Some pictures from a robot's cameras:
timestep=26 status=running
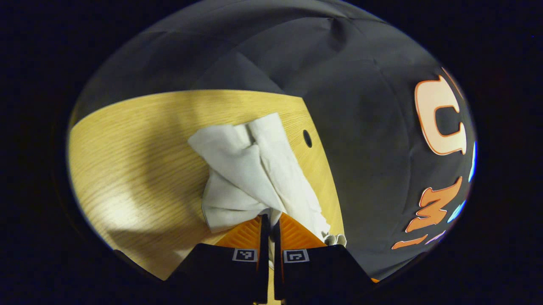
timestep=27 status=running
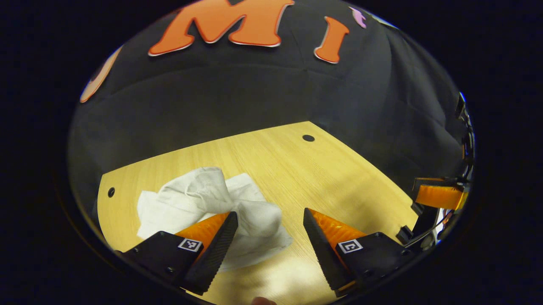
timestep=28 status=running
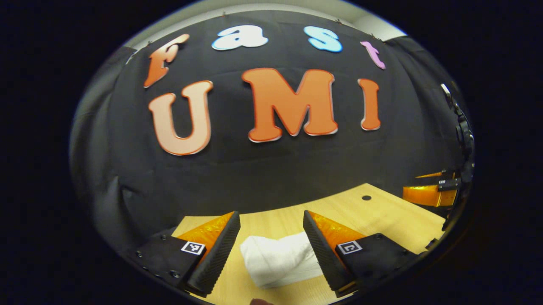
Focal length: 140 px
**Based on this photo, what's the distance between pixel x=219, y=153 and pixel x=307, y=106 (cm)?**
33.1 centimetres

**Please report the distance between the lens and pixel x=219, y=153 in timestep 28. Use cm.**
42.3 centimetres

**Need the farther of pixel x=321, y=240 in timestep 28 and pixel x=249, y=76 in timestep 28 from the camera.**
pixel x=249, y=76 in timestep 28

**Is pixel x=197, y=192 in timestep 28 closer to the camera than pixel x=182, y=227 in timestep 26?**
no

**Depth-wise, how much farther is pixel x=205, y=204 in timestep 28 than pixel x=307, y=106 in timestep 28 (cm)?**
8.1 centimetres

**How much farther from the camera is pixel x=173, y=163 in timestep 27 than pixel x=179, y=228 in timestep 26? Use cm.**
27.8 centimetres

